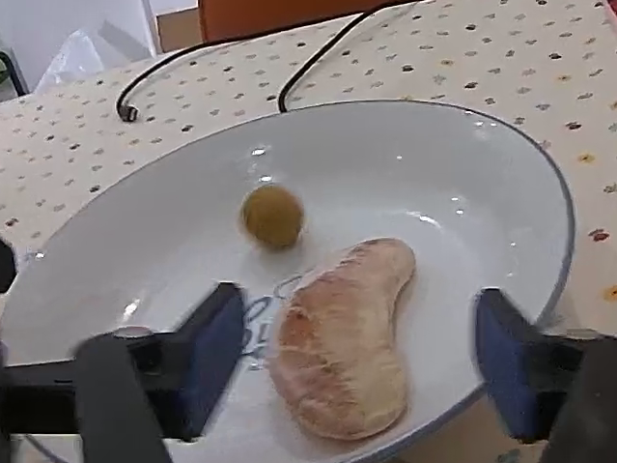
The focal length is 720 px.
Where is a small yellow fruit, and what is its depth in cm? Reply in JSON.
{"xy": [273, 216], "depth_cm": 28.5}
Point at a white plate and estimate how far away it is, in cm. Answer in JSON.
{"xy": [450, 181], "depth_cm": 28.5}
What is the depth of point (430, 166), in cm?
29.5
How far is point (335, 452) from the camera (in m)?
0.19
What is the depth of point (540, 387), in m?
0.09
